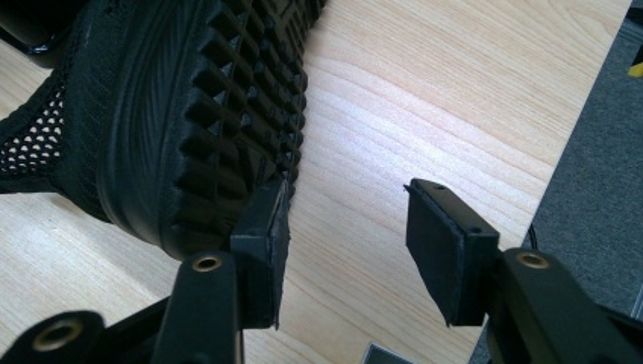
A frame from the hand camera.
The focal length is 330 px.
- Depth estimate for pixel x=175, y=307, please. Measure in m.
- 0.055 metres
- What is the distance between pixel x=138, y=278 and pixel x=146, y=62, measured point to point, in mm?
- 106 millimetres
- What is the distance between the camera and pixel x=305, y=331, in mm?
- 151 millimetres
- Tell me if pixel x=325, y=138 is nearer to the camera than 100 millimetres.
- no
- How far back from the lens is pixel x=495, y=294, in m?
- 0.070 metres
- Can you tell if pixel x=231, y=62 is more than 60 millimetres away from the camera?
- yes
